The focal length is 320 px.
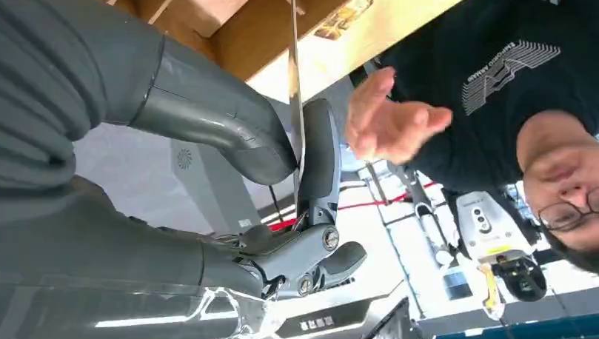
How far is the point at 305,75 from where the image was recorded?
0.61 metres

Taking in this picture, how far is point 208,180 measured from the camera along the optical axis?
1.32m

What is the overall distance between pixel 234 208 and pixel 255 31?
3.692 feet

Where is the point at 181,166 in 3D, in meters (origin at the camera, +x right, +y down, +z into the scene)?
(-0.522, -0.015, 1.414)

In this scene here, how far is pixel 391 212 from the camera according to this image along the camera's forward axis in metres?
6.31

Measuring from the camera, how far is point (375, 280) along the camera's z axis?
5.35 m

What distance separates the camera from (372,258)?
18.180 feet

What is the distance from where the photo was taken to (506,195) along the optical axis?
1676 mm

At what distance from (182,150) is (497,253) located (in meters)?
1.64

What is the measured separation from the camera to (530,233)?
1587mm

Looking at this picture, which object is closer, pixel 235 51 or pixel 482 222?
pixel 235 51

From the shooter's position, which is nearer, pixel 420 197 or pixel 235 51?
pixel 235 51

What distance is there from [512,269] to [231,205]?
1.46 m

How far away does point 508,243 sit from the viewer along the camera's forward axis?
161.0 cm

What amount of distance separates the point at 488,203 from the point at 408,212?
183.72 inches

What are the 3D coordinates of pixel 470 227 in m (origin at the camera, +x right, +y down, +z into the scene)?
(0.921, 0.314, 1.718)

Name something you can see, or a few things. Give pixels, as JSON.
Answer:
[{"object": "thin card", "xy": [295, 82]}]
